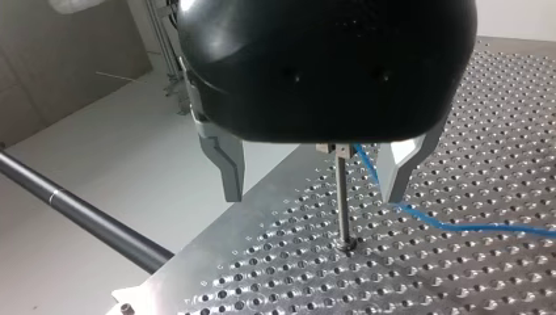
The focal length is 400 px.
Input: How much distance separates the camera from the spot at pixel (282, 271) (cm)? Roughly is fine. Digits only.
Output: 35
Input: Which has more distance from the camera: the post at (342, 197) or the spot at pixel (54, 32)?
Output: spot at pixel (54, 32)
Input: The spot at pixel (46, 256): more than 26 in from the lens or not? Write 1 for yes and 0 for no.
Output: 1
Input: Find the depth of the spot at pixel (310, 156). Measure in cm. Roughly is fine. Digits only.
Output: 48
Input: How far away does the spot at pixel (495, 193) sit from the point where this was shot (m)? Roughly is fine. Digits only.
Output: 0.38
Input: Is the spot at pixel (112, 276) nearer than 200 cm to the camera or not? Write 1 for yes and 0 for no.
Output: 1
